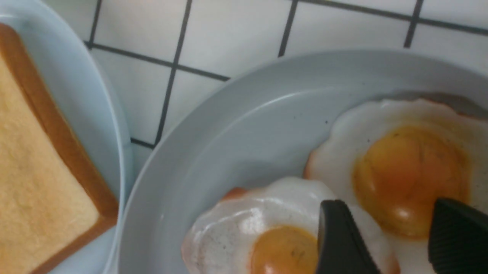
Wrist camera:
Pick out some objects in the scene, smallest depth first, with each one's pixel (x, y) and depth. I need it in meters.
fried egg: [393, 160], 0.127 m
fried egg: [273, 228], 0.137 m
gray plate: [262, 127], 0.148 m
bread slice: [54, 201], 0.154 m
light blue plate: [89, 104], 0.172 m

